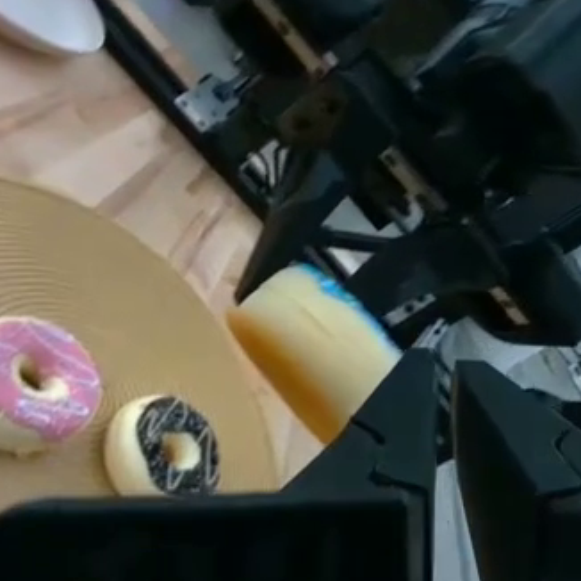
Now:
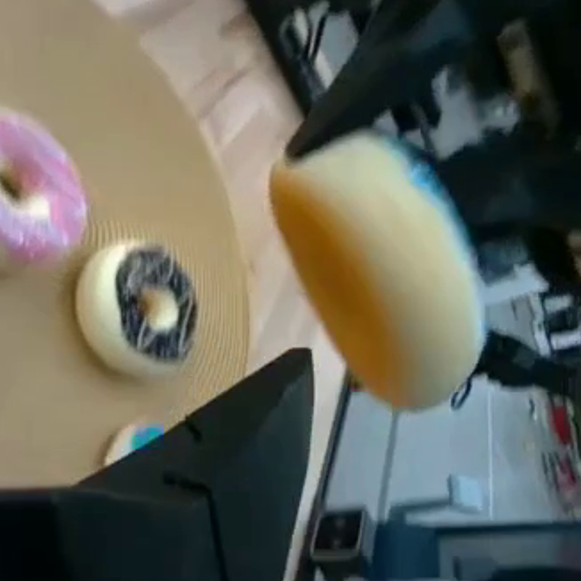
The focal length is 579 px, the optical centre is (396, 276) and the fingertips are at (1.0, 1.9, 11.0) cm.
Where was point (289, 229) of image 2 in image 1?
[252, 352]
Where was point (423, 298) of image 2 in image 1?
[351, 382]
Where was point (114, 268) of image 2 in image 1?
[134, 423]
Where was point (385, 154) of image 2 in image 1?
[298, 279]
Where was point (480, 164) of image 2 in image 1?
[390, 259]
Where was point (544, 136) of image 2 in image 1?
[443, 220]
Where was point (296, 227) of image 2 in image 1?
[256, 352]
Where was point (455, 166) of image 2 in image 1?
[366, 268]
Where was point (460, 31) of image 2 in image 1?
[338, 175]
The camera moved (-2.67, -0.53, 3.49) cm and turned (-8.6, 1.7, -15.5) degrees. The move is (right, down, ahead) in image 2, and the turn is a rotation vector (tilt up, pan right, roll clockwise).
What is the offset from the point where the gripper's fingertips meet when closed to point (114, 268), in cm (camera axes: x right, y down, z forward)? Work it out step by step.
Match in image 1: (134, 423)
Lens distortion: small, but there's too little parallax to triangulate reliably
Depth by eye ≈ 31.4 cm
Right of the camera = (x - centre x) × depth / focal length = (114 - 396) × 31.4 / 579 = -15.3 cm
Down from the camera = (y - centre y) × depth / focal length = (268 - 276) × 31.4 / 579 = -0.4 cm
Offset = (right, down, depth) - fingertips = (-15.3, -0.4, 31.4) - (1.0, 1.9, 11.0) = (-16.3, -2.3, 20.4) cm
Between the fingers? no
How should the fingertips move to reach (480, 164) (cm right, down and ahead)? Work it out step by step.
Match in image 1: (390, 259)
Lens distortion: small
Corrected for the turn = (390, 259) rotated by (8.6, -1.7, 15.5) degrees = (389, 169)
Disparity in x = 389 - 480 = -91 px
Pixels from centre = 389 - 396 = -7 px
Depth = (focal length × move right - pixels from centre × move ahead) / disparity = (579 × (-2.67) - (-7) × 3.49) / (-91) = (-1545.93 - (-24.43)) / (-91) = -1521.5 / (-91) = 16.7 cm
Right of the camera = (x - centre x) × depth / focal length = (480 - 396) × 16.7 / 579 = 2.4 cm
Down from the camera = (y - centre y) × depth / focal length = (164 - 276) × 16.7 / 579 = -3.2 cm
Offset = (right, down, depth) - fingertips = (2.4, -3.2, 16.7) - (1.0, 1.9, 11.0) = (1.4, -5.1, 5.7) cm
Between the fingers? no
